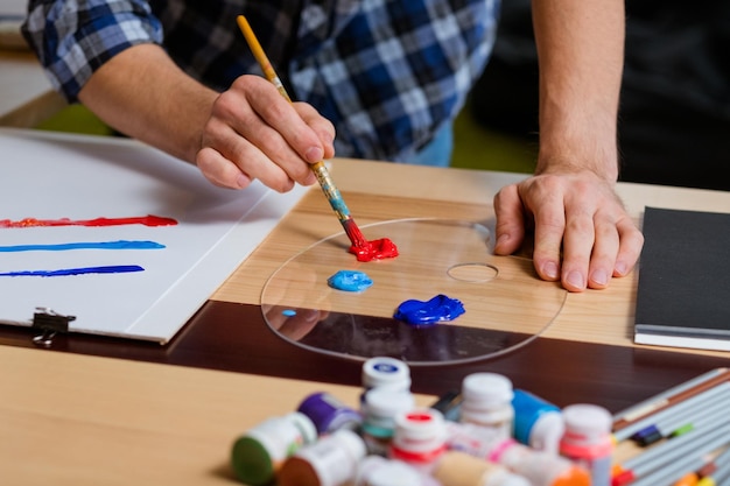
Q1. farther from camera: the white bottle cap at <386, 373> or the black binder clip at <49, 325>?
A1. The black binder clip, it's more distant.

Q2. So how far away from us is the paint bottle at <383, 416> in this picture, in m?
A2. 1.213 m, roughly.

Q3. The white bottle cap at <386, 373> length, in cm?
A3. I'd say 3.7 cm.

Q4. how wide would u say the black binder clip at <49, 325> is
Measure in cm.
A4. roughly 3.0 cm

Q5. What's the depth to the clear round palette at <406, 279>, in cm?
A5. Around 157.7 cm.

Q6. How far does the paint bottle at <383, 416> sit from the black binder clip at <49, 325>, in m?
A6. It comes to 0.402 m.

